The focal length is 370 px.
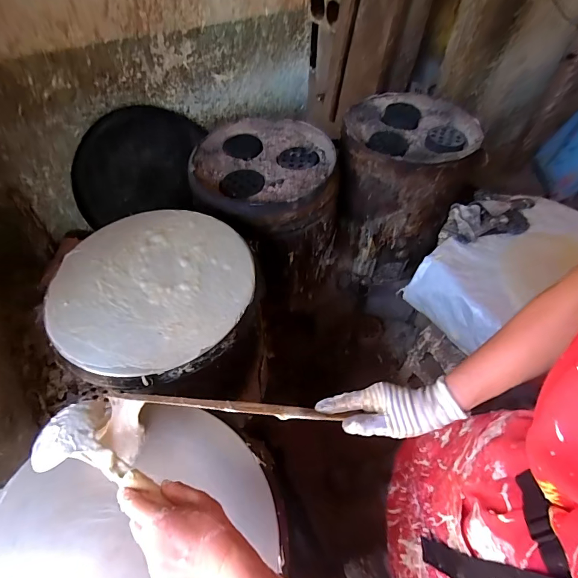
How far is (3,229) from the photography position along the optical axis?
1.044 meters

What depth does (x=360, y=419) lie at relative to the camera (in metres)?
0.470

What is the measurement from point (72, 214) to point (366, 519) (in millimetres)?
1247

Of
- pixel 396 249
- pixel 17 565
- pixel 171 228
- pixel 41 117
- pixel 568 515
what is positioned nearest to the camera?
pixel 568 515

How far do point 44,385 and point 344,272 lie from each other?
971 millimetres

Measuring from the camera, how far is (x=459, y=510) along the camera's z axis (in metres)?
0.417

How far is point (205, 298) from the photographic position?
65.2 centimetres

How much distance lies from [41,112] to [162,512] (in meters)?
0.964

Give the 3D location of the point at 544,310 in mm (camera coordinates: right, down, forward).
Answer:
(284, 24, 416)

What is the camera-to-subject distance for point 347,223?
1171 millimetres

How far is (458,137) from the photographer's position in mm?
1036

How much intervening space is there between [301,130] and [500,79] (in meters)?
1.249

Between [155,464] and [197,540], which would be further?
[155,464]

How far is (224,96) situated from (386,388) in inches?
37.10

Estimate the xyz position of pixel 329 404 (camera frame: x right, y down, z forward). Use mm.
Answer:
(52, 149, 482)

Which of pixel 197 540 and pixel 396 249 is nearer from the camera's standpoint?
pixel 197 540

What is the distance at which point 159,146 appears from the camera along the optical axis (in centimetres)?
106.4

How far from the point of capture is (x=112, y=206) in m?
1.081

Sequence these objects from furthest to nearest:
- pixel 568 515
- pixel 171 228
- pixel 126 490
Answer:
pixel 171 228, pixel 126 490, pixel 568 515

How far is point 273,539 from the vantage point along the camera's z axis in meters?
0.461

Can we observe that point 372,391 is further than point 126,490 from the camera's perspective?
Yes

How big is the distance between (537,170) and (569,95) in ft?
2.147

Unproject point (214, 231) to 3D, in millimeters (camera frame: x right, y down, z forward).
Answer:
(-148, -114, 746)
